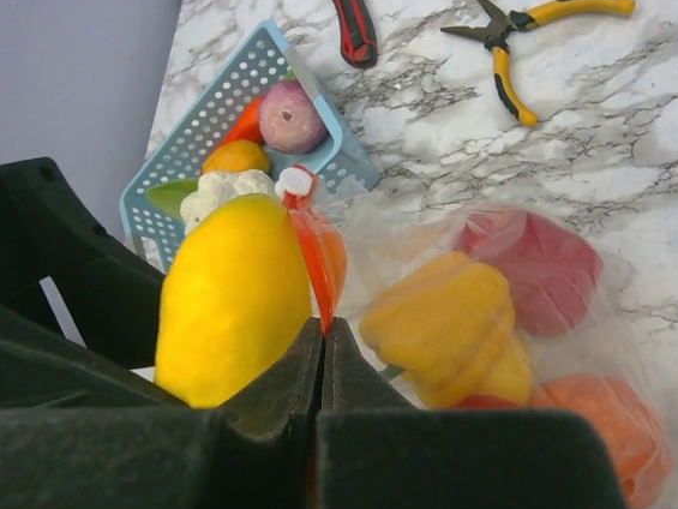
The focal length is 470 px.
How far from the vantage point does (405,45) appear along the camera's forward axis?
485 millimetres

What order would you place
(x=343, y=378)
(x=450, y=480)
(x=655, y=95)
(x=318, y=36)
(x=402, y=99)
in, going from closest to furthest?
(x=450, y=480), (x=343, y=378), (x=655, y=95), (x=402, y=99), (x=318, y=36)

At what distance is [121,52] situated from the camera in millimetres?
778

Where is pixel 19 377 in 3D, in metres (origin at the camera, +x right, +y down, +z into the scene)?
(-0.099, 0.038, 0.146)

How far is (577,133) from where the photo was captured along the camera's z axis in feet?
1.190

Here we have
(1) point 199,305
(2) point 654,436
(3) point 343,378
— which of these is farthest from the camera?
(2) point 654,436

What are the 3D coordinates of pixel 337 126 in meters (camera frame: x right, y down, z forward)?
(-0.001, -0.107, 0.400)

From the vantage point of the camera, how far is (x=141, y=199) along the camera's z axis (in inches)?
24.15

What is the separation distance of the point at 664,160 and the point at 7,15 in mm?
801

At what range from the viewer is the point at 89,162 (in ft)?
2.446

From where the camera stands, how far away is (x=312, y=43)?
57.2cm

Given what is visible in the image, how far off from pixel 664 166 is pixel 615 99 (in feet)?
0.214

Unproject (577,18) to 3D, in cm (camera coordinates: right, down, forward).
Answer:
(19.5, -19.2, 38.2)

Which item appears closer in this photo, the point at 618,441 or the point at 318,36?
the point at 618,441

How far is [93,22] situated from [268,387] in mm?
841

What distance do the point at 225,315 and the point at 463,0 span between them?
1.424 feet

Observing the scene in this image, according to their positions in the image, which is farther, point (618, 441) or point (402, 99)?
point (402, 99)

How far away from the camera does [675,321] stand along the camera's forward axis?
29.9 cm

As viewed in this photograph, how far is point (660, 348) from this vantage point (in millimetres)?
300

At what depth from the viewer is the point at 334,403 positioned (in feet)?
0.272

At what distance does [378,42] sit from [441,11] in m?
0.072

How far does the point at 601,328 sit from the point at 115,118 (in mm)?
763

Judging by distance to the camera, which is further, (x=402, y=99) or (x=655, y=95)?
(x=402, y=99)
